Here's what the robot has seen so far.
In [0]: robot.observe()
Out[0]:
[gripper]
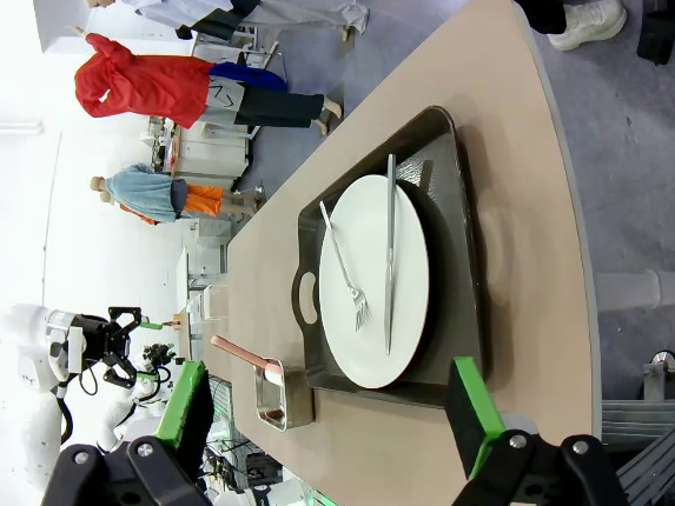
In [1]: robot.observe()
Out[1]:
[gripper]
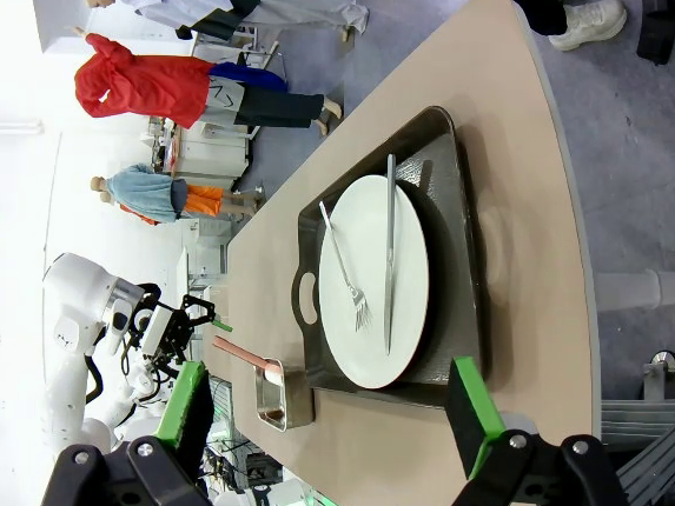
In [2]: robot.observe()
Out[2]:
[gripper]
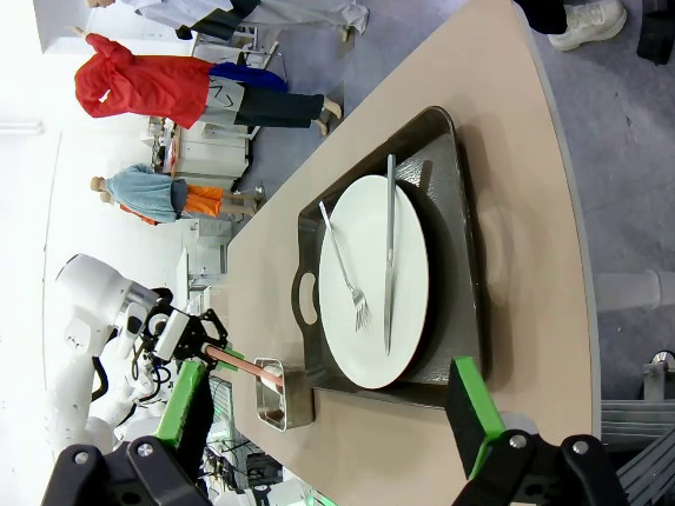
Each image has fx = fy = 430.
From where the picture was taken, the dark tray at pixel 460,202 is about 0.4 m away.
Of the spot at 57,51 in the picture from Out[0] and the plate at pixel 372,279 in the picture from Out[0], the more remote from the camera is the spot at 57,51 in the picture from Out[0].
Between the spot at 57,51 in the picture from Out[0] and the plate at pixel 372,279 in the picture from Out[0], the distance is 4.7 m.
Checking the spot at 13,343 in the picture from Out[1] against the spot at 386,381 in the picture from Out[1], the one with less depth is the spot at 386,381 in the picture from Out[1].
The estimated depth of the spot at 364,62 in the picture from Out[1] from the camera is 2.2 m.
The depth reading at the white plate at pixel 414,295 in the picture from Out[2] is 0.4 m.
